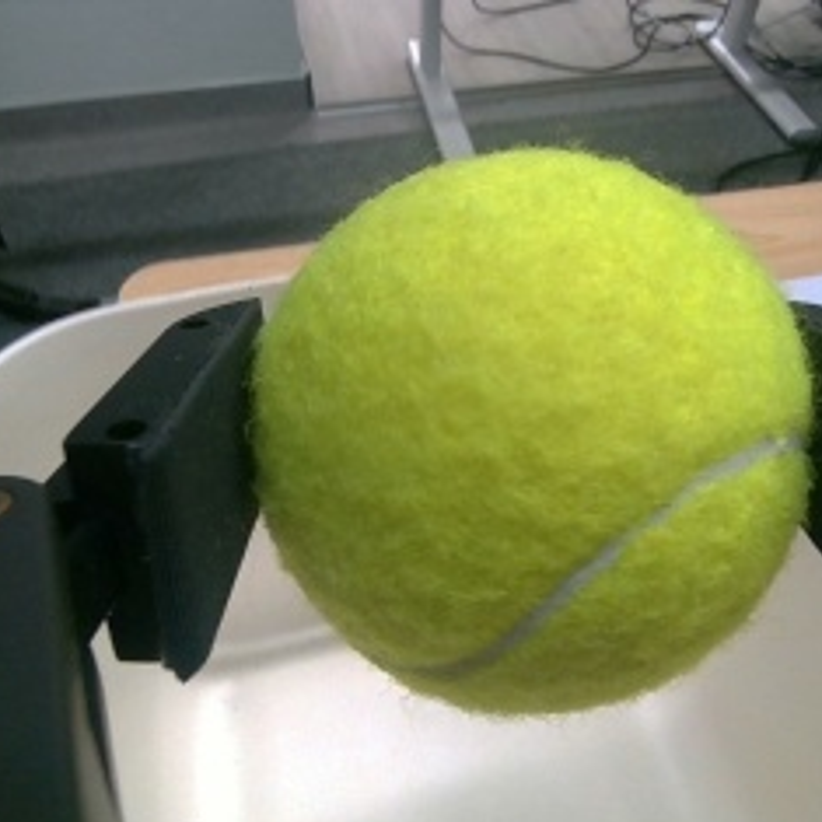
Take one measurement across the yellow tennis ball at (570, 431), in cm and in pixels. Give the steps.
Physical span: about 6.7 cm
Edges: (253, 431), (806, 431)
Span in the image = 806 - 253 = 553 px
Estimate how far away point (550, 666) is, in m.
0.083
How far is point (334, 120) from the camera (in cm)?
168.3
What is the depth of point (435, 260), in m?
0.080
